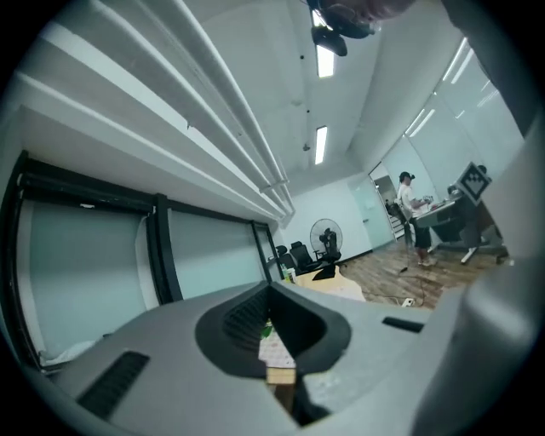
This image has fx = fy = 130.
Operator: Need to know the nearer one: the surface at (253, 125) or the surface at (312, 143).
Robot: The surface at (253, 125).
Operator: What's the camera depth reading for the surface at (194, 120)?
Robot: 0.54 meters.
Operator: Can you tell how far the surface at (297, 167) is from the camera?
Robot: 3.80 meters.
